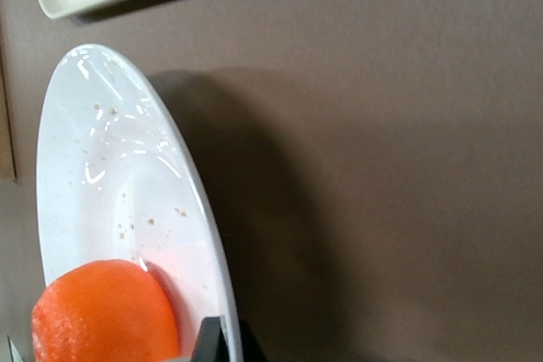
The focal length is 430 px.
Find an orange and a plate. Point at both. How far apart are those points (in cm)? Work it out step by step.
Orange: at (102, 319), depth ≈ 18.0 cm
Plate: at (120, 193), depth ≈ 23.6 cm
Difference across the image ≈ 5.5 cm
Depth difference = 23.6 − 18.0 = 5.6 cm
Total distance = √(difference across the image² + depth difference²) = √(5.5² + 5.6²) = 7.8 cm
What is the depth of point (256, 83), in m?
0.160
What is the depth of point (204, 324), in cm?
15.3
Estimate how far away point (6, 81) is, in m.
0.437
